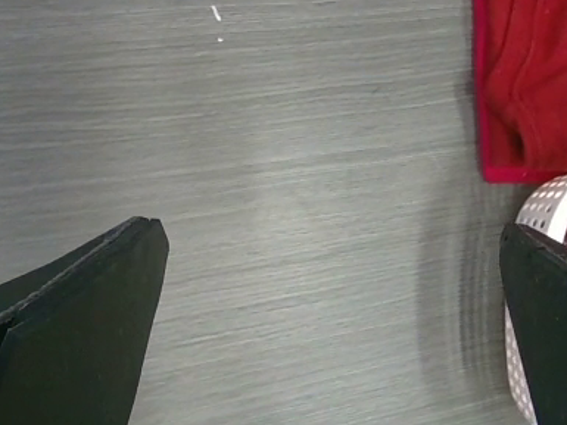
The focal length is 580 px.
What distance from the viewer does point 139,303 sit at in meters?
0.136

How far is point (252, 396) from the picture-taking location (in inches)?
16.21

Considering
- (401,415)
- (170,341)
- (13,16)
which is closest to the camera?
(13,16)

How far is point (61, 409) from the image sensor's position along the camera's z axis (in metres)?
0.101

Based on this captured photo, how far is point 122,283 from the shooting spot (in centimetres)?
12.5

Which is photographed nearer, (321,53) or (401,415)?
(321,53)

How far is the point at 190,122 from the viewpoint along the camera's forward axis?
1.256 feet

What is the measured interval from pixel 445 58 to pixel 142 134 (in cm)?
21.7

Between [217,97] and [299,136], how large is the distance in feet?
0.199

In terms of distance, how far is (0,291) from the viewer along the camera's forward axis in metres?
0.101

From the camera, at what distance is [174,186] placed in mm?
386

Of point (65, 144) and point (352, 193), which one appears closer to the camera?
point (65, 144)

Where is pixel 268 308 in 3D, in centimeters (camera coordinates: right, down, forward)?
(-0.9, 6.5, 40.5)

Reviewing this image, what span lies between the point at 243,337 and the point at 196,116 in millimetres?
152

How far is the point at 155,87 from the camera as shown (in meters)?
0.377

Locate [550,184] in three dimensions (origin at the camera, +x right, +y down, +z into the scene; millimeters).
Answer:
(189, -19, 393)

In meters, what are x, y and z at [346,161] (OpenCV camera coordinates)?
(0.044, -0.036, 0.401)

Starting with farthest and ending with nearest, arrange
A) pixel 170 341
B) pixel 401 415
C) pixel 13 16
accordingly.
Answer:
pixel 401 415 → pixel 170 341 → pixel 13 16

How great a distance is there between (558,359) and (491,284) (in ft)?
1.109

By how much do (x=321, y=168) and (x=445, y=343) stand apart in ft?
0.529

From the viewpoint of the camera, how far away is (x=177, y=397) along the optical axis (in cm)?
40.4

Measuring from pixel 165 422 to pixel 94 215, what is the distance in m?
0.146

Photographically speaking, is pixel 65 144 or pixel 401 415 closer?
pixel 65 144
